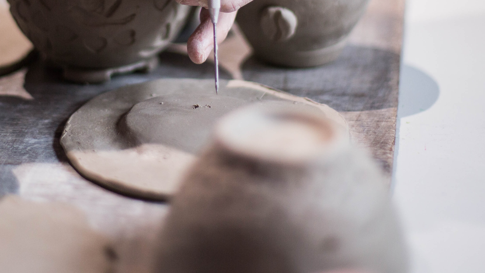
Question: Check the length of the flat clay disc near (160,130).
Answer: About 0.133 meters

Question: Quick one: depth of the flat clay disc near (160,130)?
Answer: About 0.559 meters

